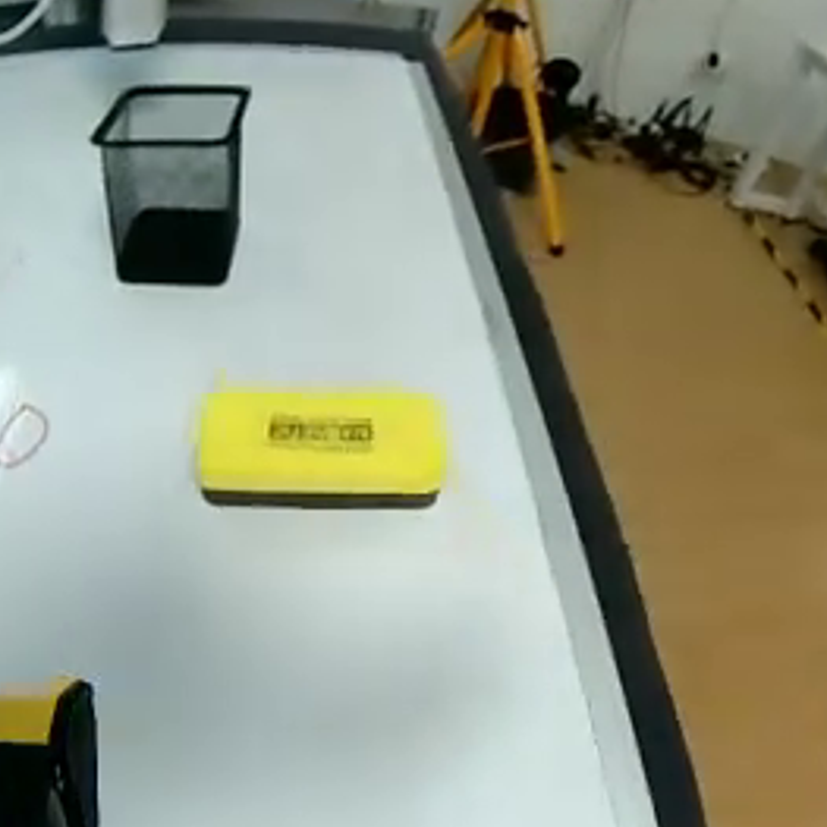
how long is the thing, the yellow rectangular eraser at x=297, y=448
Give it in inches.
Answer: 4.2 in.
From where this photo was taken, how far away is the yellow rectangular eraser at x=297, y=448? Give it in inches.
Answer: 10.9 in.
